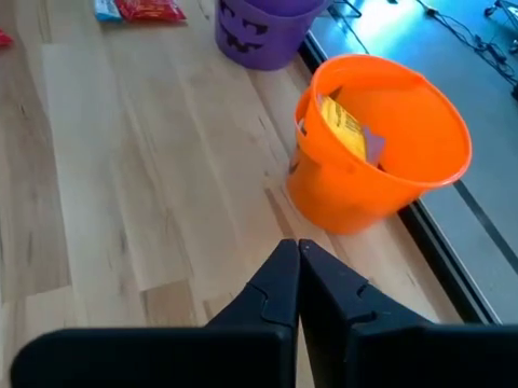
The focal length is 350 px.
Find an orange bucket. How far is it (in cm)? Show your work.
Pixel: (349, 193)
Opposite edges: (326, 61), (402, 207)
Apparent size = √((402 - 326)² + (207 - 61)²) = 165 px
Physical size ≈ 13.8 cm
Distance = focal length × physical size / apparent size = 350 × 13.8 / 165 = 29.3 cm
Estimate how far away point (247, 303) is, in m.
0.066
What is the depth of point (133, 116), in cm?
35.7
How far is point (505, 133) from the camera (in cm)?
215.1
